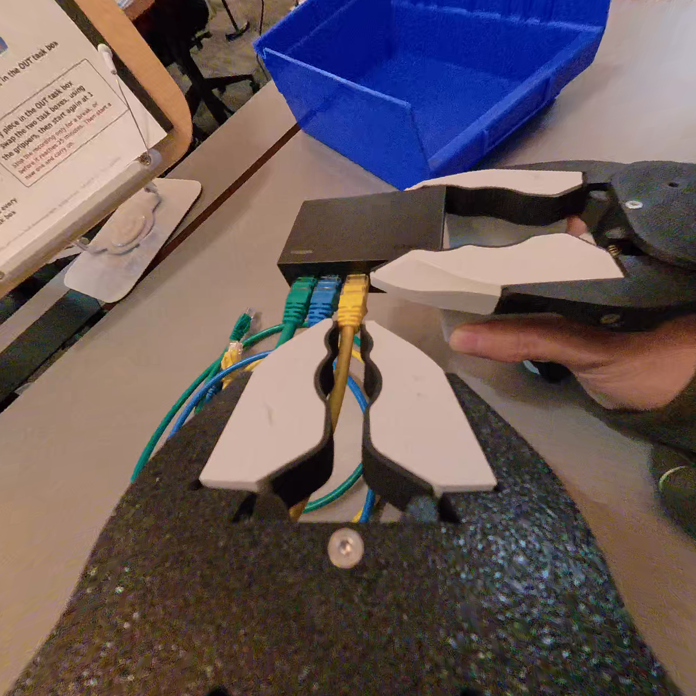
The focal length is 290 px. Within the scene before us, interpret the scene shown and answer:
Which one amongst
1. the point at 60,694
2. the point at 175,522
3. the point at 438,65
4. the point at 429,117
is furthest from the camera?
the point at 438,65

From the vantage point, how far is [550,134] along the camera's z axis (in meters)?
0.294

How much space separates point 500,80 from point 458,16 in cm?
8.5

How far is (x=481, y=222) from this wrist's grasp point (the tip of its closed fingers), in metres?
0.100

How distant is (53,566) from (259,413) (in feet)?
1.174

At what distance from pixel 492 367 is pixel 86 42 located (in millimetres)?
465

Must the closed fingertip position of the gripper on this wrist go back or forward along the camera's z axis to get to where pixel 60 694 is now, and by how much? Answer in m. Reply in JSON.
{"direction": "back", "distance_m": 0.107}

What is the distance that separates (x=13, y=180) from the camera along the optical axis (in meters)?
0.282

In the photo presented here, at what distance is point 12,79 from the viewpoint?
10.30 inches

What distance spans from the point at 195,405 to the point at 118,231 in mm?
364

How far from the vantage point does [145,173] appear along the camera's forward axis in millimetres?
317

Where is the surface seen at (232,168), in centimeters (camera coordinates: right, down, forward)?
(-17.6, -27.5, 44.6)

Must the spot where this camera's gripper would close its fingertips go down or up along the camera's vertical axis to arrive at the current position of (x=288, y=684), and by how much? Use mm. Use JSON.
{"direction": "down", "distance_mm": 53}

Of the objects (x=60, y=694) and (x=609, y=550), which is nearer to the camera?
(x=60, y=694)

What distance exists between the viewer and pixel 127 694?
0.036 meters

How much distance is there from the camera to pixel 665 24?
304mm

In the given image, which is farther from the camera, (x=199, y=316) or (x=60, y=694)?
(x=199, y=316)

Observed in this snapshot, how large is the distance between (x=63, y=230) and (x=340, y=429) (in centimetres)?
34.8

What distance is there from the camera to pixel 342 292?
0.142m

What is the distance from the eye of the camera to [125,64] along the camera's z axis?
288 millimetres

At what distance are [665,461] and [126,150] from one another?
1.685 feet

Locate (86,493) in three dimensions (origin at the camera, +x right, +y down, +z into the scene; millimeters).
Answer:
(-258, 143, 288)

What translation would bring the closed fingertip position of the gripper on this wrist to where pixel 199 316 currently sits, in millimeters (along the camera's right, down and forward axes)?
(-174, -26, 198)

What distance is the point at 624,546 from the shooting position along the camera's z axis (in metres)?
0.166

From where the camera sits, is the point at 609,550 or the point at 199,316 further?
the point at 199,316

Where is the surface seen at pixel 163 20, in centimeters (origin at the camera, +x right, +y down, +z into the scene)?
(-81.1, -143.7, 128.3)

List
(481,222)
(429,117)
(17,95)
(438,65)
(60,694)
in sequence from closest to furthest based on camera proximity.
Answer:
(60,694), (481,222), (17,95), (429,117), (438,65)
